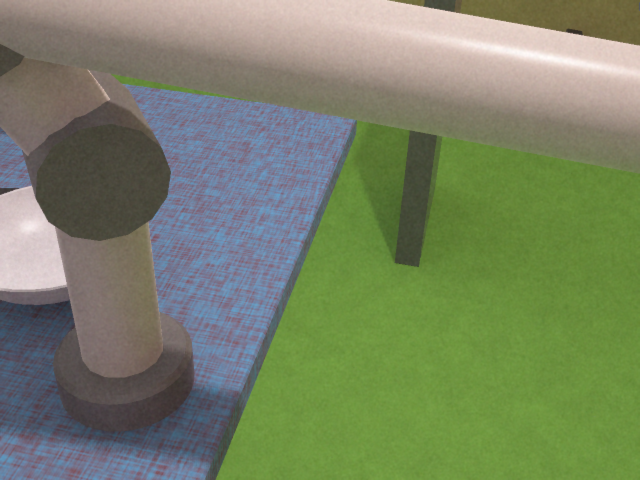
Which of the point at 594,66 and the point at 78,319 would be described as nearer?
the point at 594,66

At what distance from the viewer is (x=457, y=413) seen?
177.8 cm

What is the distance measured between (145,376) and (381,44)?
29.8 centimetres

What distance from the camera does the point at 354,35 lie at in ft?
1.091

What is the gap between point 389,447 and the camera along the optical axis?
1.693 metres

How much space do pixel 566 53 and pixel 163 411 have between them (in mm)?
352

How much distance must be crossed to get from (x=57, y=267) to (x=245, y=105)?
357mm

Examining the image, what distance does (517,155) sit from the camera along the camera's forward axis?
9.068 ft

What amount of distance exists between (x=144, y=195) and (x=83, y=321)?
0.113 m

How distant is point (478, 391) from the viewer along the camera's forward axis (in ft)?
6.023

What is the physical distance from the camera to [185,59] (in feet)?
1.127

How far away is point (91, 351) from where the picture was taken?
20.16 inches

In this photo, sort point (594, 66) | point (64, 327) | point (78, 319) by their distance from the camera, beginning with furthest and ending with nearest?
1. point (64, 327)
2. point (78, 319)
3. point (594, 66)

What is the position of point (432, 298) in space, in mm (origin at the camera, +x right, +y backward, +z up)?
(307, -2107, -160)

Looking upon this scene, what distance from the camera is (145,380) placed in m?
0.520

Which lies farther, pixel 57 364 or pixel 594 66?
pixel 57 364

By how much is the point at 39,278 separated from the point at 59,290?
0.076 m

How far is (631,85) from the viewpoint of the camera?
326 mm

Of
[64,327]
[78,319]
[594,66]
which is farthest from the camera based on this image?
[64,327]

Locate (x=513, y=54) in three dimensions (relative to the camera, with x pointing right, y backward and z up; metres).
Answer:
(0.083, -0.329, 0.079)

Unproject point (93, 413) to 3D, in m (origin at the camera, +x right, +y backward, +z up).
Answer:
(-0.151, -0.515, -0.116)

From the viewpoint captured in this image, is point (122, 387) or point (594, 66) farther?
point (122, 387)

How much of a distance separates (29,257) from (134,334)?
217 millimetres
